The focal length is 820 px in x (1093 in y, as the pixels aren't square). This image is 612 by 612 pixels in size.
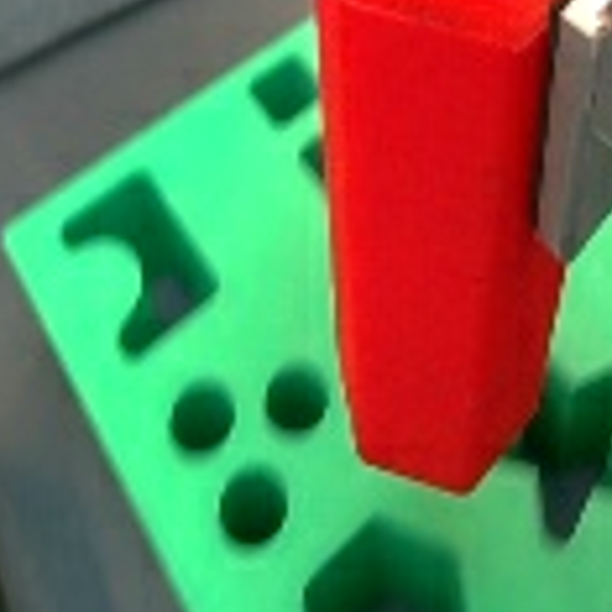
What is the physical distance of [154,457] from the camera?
0.902 feet

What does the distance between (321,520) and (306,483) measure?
11 mm

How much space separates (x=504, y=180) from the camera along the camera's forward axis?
0.122 meters

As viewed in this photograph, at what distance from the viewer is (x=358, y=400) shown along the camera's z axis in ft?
0.559

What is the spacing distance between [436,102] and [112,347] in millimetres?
203

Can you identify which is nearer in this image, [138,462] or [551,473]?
[138,462]

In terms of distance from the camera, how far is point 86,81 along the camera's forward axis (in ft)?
1.439

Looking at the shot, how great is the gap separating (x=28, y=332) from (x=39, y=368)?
1.6 cm

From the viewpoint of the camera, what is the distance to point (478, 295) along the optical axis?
0.137 meters

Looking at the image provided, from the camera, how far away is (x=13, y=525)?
32.7cm

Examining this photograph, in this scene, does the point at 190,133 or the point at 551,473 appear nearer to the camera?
the point at 551,473

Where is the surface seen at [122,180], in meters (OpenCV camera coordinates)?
(-0.071, -0.037, 0.334)

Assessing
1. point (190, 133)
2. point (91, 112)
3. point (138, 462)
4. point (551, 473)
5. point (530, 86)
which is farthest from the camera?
point (91, 112)

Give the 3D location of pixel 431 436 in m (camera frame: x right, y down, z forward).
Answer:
(0.026, 0.020, 0.167)

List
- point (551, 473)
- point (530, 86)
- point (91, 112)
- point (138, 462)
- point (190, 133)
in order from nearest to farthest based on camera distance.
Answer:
1. point (530, 86)
2. point (138, 462)
3. point (551, 473)
4. point (190, 133)
5. point (91, 112)

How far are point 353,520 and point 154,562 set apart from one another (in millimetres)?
92

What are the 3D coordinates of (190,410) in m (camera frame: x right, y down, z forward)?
(-0.039, 0.027, 0.292)

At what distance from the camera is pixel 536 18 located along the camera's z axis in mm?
108

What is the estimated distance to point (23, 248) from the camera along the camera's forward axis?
1.063 ft

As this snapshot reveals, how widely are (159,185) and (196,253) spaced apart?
2.8cm

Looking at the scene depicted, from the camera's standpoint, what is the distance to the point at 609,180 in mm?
121

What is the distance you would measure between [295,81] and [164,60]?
0.346ft

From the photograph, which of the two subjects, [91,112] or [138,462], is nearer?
[138,462]
